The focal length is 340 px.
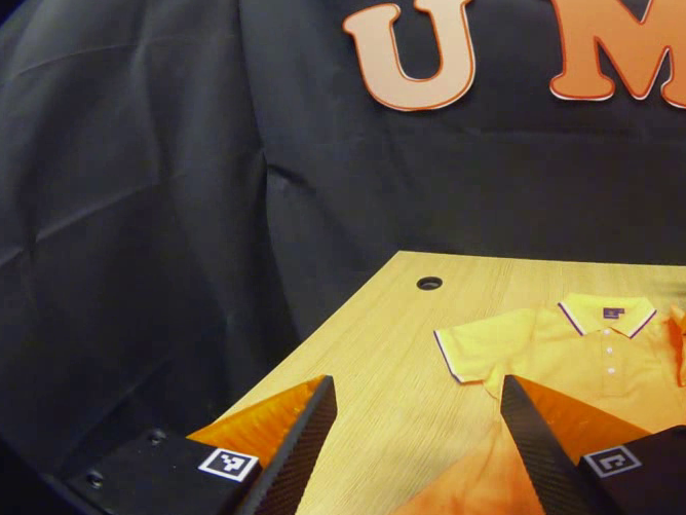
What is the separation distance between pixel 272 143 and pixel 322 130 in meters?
0.142

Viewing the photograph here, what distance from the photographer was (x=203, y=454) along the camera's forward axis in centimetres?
7.8

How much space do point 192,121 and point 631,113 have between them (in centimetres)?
92.0

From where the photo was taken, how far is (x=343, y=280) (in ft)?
2.922

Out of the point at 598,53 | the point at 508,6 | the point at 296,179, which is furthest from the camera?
the point at 296,179

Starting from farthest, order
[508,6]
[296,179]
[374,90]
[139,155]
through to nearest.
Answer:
[296,179]
[374,90]
[139,155]
[508,6]

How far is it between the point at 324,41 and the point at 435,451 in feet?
3.167

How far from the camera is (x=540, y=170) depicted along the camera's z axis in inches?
21.65

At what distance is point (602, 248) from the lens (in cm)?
54.2

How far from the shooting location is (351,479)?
29.8 centimetres

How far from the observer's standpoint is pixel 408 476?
0.287 metres

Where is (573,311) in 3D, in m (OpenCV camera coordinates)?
(0.380, 0.112, 0.447)

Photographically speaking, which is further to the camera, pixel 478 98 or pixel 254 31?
pixel 254 31

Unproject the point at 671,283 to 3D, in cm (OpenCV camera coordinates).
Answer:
(63.7, 7.3, 40.5)

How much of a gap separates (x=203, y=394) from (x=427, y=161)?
830 mm

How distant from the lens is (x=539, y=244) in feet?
2.060

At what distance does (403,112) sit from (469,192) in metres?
0.258

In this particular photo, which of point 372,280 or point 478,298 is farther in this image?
point 372,280

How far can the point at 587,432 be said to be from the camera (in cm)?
7.5

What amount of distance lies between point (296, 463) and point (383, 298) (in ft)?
1.893

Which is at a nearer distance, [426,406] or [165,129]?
[426,406]

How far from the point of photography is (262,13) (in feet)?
2.148

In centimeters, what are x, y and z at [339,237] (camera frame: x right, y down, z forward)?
(-1.0, -5.7, 85.4)
